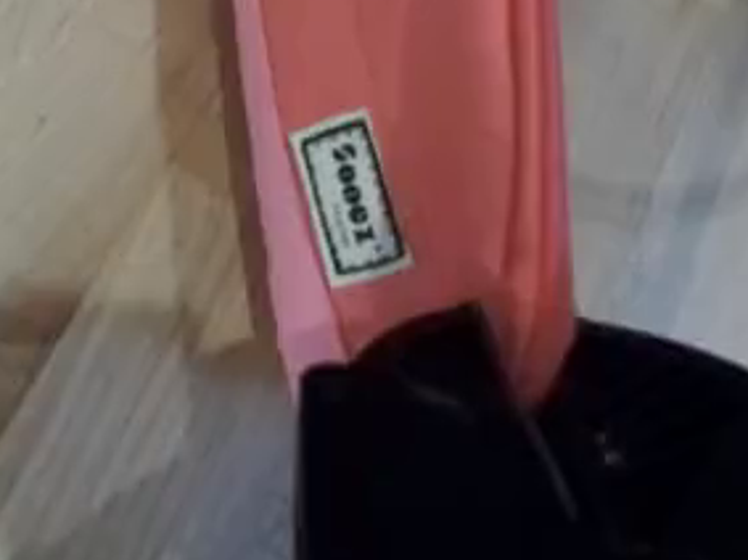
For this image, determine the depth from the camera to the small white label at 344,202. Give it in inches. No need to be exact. Around 8 in.
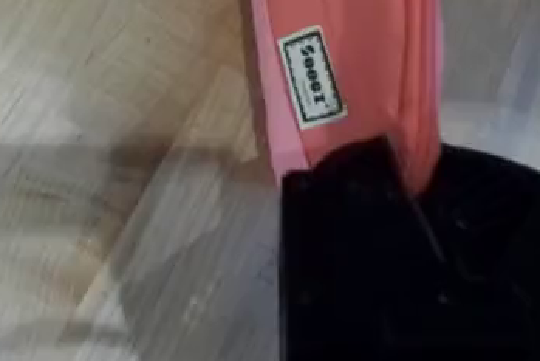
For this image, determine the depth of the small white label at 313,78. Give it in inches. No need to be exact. Around 8 in.
